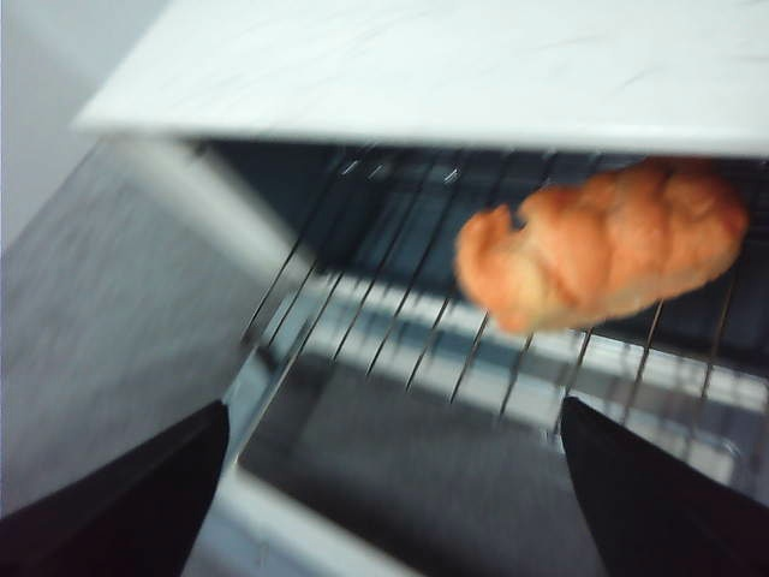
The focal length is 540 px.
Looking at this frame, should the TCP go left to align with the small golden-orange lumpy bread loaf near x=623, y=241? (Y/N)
N
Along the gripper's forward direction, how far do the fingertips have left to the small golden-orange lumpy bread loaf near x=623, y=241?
Estimated 86 mm.
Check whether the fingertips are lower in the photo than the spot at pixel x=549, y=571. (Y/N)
N.
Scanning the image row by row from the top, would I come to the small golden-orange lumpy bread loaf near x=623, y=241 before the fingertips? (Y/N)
Y.
